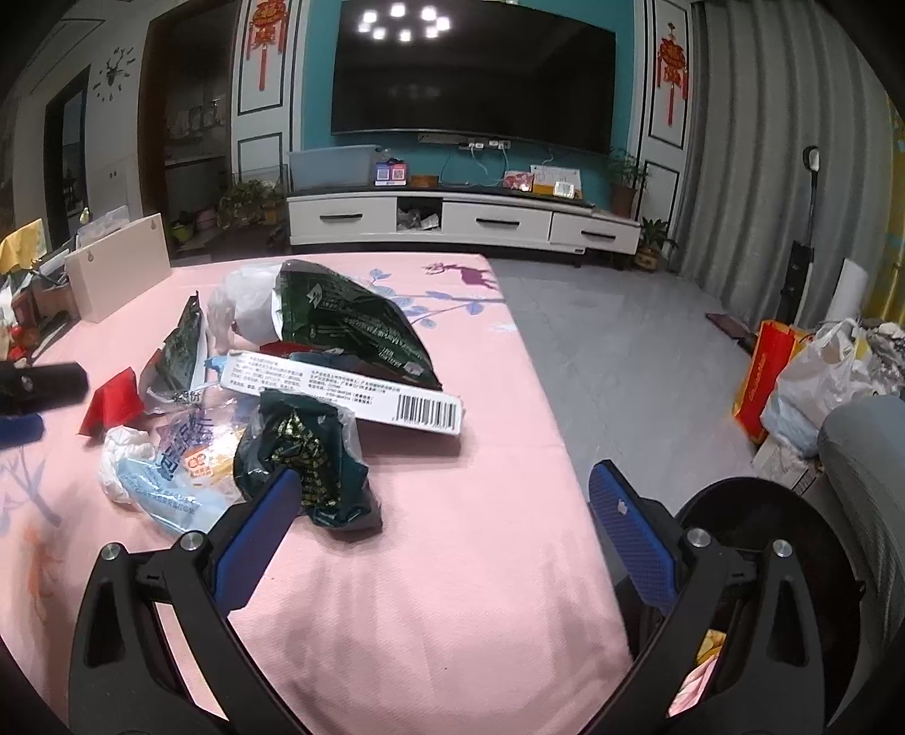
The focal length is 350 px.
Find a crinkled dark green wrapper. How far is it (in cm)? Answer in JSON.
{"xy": [308, 461], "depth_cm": 13.4}
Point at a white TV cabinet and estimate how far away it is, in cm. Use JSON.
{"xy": [464, 224], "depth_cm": 173.1}
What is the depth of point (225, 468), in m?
0.16
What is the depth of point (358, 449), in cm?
15.0
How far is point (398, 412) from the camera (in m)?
0.18
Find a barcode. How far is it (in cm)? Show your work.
Pixel: (427, 412)
Endpoints: (397, 407), (455, 417)
Size in the image = sqrt((455 - 397)^2 + (417 - 407)^2) = 59 px
True size ≈ 3.2 cm
Depth = focal length * true size / size in the image = 350 * 3.2 / 59 = 19.0 cm
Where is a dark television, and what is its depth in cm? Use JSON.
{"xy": [472, 77], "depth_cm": 145.0}
